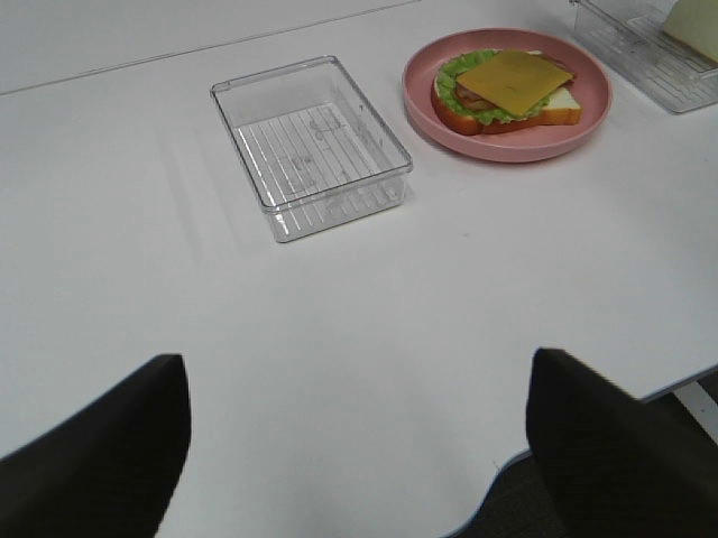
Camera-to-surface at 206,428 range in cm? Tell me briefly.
Looks like 36.8cm.
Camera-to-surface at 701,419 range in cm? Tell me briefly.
Looks like 108.4cm.
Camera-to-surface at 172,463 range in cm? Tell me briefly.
Looks like 11.0cm.
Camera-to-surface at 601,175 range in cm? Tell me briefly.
Looks like 51.8cm.
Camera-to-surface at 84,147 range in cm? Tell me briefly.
Looks like 56.4cm.
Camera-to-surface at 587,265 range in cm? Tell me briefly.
Looks like 45.0cm.
